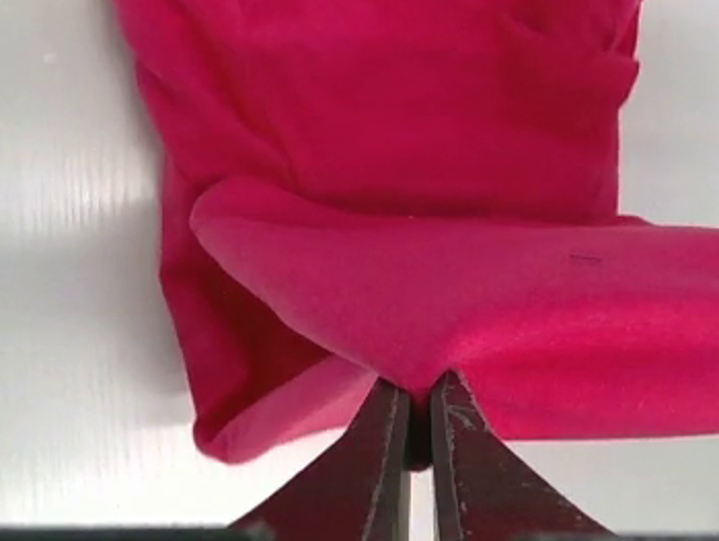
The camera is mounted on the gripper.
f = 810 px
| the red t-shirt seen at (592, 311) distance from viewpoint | 178 millimeters |
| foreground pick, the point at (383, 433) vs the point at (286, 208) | the point at (383, 433) |
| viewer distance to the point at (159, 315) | 303 millimeters |
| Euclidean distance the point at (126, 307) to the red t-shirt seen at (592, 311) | 182 millimeters |
